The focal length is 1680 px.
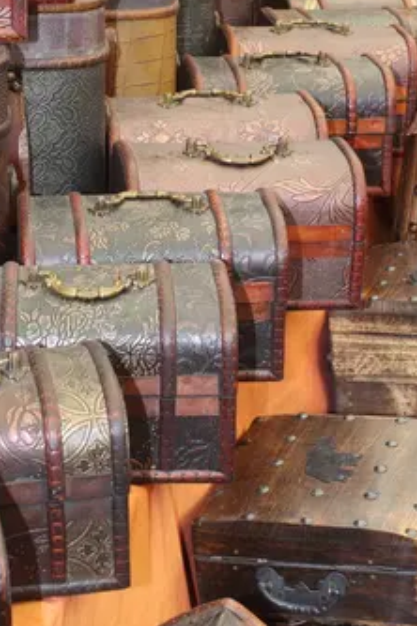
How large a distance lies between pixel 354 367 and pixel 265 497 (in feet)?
2.78

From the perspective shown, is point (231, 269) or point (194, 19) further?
point (194, 19)

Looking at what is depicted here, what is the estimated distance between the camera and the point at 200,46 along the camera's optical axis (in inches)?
221

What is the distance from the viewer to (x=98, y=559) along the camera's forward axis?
10.1 ft

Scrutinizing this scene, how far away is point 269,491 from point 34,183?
1.23 metres

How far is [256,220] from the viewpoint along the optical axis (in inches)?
148

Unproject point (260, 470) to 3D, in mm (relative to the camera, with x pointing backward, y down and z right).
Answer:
(-3813, 357, 117)

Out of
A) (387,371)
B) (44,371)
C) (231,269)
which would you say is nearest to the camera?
(44,371)

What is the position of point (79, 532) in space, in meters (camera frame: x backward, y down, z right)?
(-3.03, 0.40, -0.23)

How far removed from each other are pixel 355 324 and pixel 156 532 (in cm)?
108

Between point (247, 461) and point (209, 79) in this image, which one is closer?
point (247, 461)

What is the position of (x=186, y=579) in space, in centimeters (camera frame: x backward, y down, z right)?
(-384, 61, -5)

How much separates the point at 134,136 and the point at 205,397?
126cm

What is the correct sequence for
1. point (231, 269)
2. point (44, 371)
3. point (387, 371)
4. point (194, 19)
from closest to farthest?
point (44, 371), point (231, 269), point (387, 371), point (194, 19)

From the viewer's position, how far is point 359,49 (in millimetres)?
5204

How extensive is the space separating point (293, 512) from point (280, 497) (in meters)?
0.08

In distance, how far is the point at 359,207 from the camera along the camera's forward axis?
4.07 metres

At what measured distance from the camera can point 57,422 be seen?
2919mm

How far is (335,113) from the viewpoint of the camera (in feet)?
16.1

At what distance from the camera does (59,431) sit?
2.92m

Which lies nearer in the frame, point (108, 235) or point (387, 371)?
point (108, 235)

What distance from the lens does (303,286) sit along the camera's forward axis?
163 inches

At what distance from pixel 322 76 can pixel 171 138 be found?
706mm
